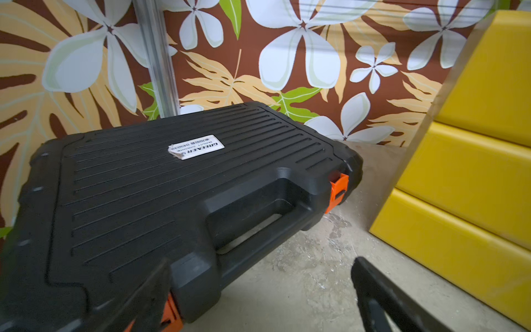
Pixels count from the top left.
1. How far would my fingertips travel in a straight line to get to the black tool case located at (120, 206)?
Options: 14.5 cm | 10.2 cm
14.5 cm
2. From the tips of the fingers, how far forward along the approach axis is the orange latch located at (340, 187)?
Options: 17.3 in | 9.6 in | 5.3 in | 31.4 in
5.3 in
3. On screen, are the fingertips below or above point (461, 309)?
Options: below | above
above
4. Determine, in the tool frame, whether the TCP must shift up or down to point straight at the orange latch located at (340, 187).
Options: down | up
down
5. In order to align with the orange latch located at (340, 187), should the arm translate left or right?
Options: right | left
right
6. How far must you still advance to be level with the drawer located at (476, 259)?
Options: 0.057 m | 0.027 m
0.057 m
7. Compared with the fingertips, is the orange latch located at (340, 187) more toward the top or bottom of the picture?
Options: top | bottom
top
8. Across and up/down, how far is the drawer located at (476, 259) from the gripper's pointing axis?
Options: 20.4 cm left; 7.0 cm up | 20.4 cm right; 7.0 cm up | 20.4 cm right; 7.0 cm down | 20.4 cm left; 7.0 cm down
20.4 cm right; 7.0 cm down
